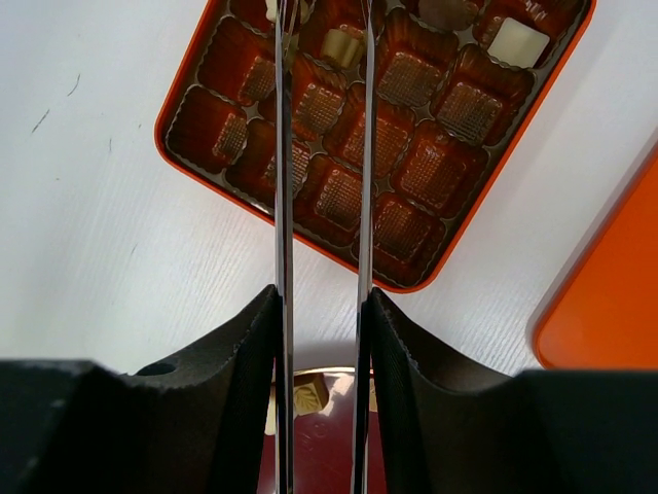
<question>Give me the depth of the box @ (401, 226).</question>
<answer>Estimated at 26.2 cm.</answer>
<question>Depth-wise, which is further back, pixel (452, 45) or pixel (5, 353)?</question>
<answer>Pixel (5, 353) is farther.</answer>
<question>Distance of pixel (553, 170) from the lens?</question>
<answer>It's about 24.7 cm away.</answer>
<question>What's the as-the-crow-flies distance from the box @ (401, 226) to pixel (452, 45)?</question>
<answer>Looks like 10.8 cm.</answer>
<question>Pick the farther one: pixel (563, 281) or pixel (577, 26).</question>
<answer>Pixel (563, 281) is the more distant one.</answer>
<question>i need the depth for pixel (268, 99)</question>
<answer>It's roughly 23.8 cm from the lens.</answer>
<question>For this image, determine the depth of pixel (582, 356).</question>
<answer>Maybe 25.3 cm.</answer>
